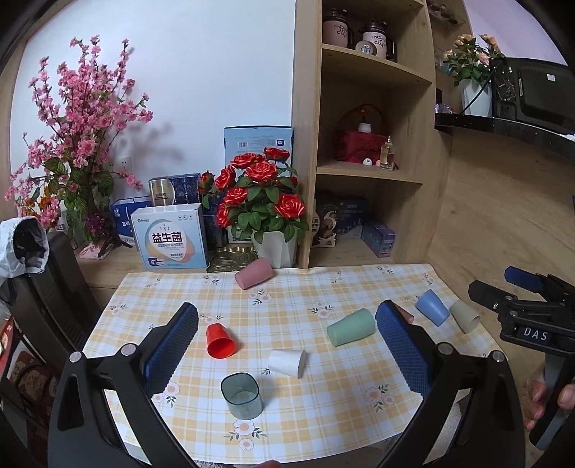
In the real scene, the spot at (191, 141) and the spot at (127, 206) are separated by 0.42 m, point to point.
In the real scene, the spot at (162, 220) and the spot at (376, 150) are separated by 0.84 m, point to point.
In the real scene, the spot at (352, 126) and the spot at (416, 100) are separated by 0.30 m, point to point.
